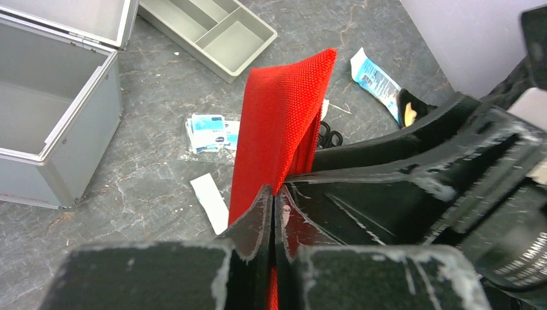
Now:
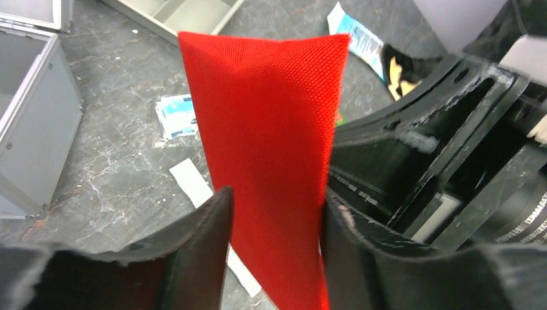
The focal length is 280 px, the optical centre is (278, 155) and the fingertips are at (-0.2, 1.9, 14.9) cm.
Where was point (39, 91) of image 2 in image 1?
[94, 97]
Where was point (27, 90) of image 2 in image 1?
[86, 95]
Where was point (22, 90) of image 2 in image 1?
[82, 94]
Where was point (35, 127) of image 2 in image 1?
[85, 128]
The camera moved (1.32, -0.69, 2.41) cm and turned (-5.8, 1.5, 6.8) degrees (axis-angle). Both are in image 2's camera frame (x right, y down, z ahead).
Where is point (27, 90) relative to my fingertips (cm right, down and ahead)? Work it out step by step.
Same point in image 1: (86, 95)
Lens distortion: small
Without the rotation = (86, 95) rotated by (5.8, -1.5, -6.8) degrees = (63, 88)
Shift in x = 63 − 27 = 36 px
Pixels from centre = 63 − 278 = -215 px
Depth = (focal length × move right − pixels from centre × move ahead) ÷ shift = (280 × 1.32 − (-215) × 2.41) ÷ 36 = (369.6 − (-518.15)) ÷ 36 = 887.75 ÷ 36 = 24.7 cm
Right of the camera ≈ -22.4 cm
Down from the camera ≈ -5.8 cm
Offset = (right, down, depth) − fingertips = (-22.4, -5.8, 24.7) − (-0.2, 1.9, 14.9) = (-22.2, -7.7, 9.8) cm
Would the fingertips close on that exact spot? no
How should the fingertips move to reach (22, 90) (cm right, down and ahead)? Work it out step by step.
Same point in image 1: (82, 94)
Lens distortion: small
Without the rotation = (82, 94) rotated by (5.8, -1.5, -6.8) degrees = (58, 88)
Shift in x = 58 − 22 = 36 px
Pixels from centre = 58 − 278 = -220 px
Depth = (focal length × move right − pixels from centre × move ahead) ÷ shift = (280 × 1.32 − (-220) × 2.41) ÷ 36 = (369.6 − (-530.2)) ÷ 36 = 899.8 ÷ 36 = 25.0 cm
Right of the camera ≈ -23.2 cm
Down from the camera ≈ -6.0 cm
Offset = (right, down, depth) − fingertips = (-23.2, -6.0, 25.0) − (-0.2, 1.9, 14.9) = (-23.0, -7.9, 10.1) cm
Would the fingertips close on that exact spot? no
